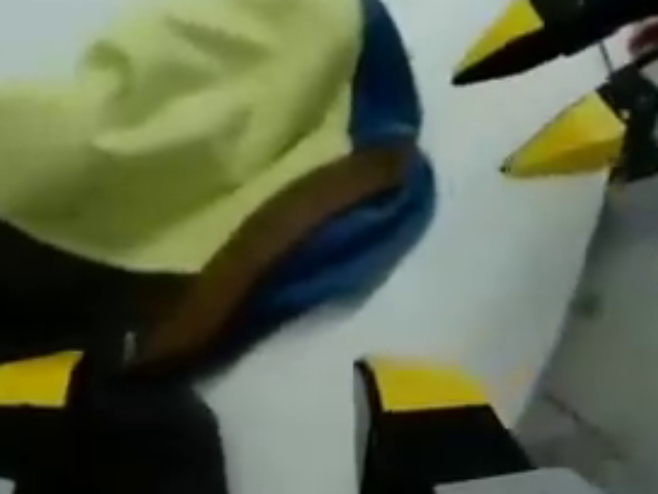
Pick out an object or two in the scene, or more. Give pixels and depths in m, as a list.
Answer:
- garment [151, 158]: 0.159 m

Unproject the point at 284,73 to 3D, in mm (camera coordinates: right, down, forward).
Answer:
(-17, -69, 198)

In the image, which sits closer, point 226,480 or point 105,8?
point 226,480

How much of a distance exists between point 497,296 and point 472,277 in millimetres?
17

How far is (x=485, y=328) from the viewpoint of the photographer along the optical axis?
24.0 cm

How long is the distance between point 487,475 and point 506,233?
208 mm

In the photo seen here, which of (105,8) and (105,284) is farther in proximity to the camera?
(105,8)

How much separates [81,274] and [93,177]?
1.35 inches

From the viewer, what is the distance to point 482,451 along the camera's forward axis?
85mm

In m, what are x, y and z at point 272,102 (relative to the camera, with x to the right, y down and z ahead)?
(-0.022, -0.057, 0.197)

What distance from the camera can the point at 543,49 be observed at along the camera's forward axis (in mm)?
185

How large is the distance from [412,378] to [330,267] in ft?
0.334

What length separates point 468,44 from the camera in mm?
347

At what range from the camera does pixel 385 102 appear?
0.216 meters

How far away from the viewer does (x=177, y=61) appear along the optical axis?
6.81 inches

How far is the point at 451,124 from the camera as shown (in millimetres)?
296

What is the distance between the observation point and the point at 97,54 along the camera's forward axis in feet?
0.499

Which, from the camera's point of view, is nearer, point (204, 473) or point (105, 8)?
point (204, 473)
